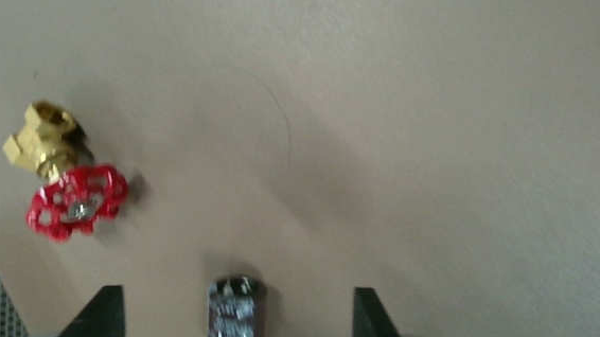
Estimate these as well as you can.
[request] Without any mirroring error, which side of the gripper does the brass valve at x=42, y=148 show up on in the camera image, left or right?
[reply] left
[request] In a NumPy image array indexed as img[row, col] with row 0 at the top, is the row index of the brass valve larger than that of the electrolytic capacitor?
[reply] no
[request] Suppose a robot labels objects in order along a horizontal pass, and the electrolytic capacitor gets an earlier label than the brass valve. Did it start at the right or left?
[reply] right
